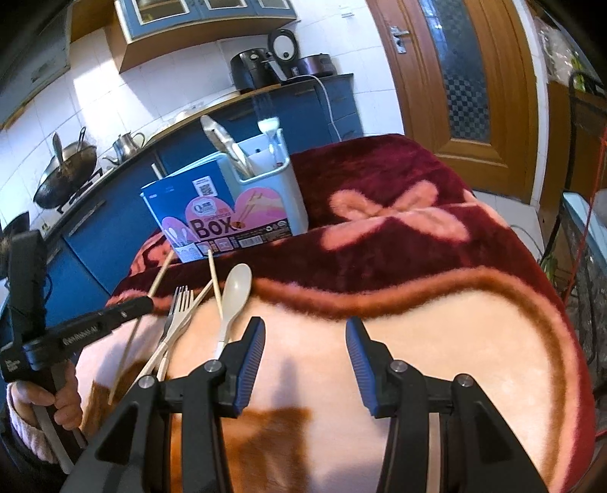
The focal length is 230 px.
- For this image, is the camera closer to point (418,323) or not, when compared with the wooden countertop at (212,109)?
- Yes.
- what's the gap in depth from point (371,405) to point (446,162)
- My estimate is 104.9 cm.
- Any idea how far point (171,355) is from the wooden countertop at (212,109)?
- Close to 77.0 cm.
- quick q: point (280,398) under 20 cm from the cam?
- Yes.
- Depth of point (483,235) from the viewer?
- 16.1 cm from the camera.
